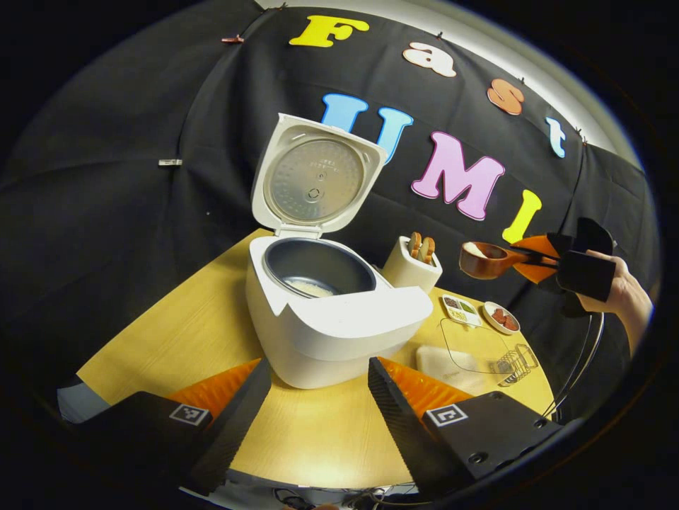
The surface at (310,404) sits 272 millimetres from the camera.
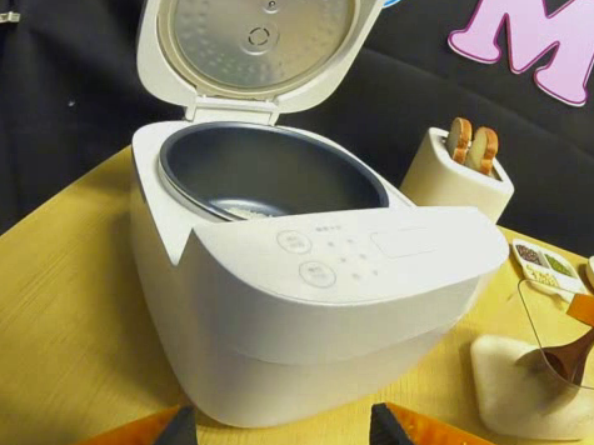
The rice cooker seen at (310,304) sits 167 millimetres from the camera.
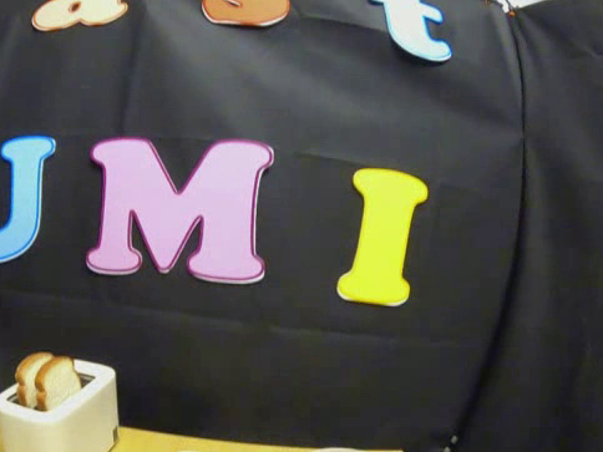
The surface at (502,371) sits 809 millimetres from the camera.
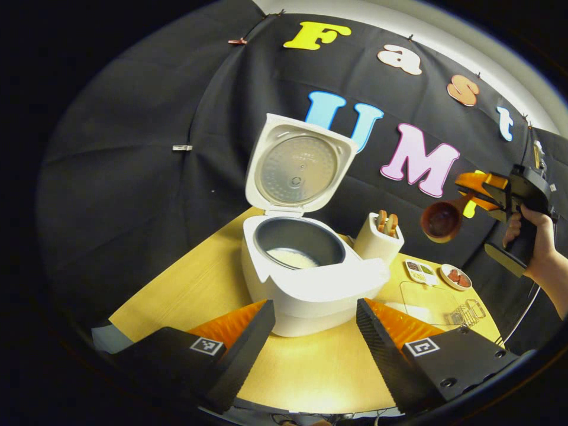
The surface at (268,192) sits 443 millimetres from the camera.
